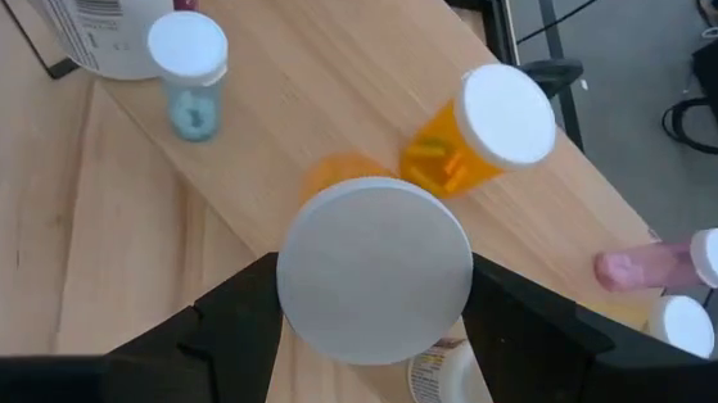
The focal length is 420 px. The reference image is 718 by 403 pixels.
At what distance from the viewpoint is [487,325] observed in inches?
3.55

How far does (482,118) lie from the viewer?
0.529 ft

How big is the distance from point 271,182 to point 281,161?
13 mm

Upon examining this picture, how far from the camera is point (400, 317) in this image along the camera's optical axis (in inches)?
3.61

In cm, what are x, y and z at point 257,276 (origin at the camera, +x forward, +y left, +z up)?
(8.7, 2.2, -1.6)

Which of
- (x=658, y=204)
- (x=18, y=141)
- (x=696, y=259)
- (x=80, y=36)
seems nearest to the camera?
(x=80, y=36)

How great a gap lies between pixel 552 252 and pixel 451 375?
0.12 metres

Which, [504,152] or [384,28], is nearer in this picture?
[504,152]

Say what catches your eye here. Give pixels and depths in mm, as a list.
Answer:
- shelf [312,104]: 217 mm

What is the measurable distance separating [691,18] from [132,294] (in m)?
2.67

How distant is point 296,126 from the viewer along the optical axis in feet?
0.69

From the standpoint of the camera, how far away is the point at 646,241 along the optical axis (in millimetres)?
267

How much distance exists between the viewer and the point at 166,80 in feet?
0.47

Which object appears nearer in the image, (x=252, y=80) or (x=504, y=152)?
(x=504, y=152)

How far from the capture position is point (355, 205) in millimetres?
84

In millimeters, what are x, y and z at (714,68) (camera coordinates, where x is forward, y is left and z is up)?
(1836, -1515, 568)

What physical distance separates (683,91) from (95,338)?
2.35 metres

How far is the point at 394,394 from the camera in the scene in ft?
0.64
